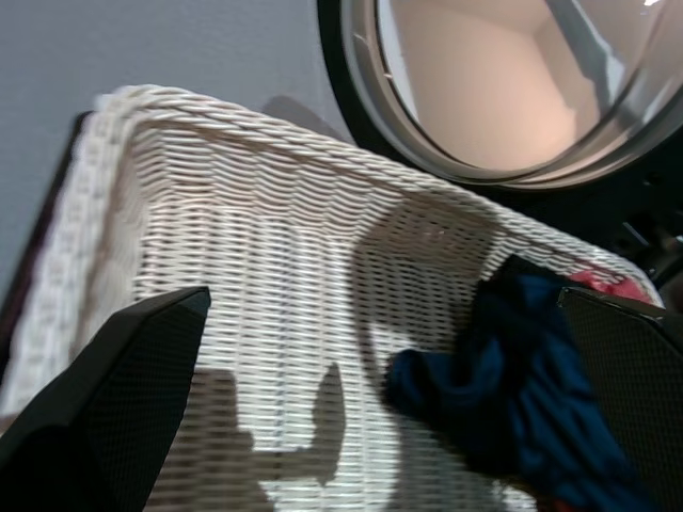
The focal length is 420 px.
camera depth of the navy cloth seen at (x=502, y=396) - 24.7 centimetres
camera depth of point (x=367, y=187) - 23.6 centimetres
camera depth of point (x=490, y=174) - 31.8 centimetres
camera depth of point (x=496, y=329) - 26.6 centimetres
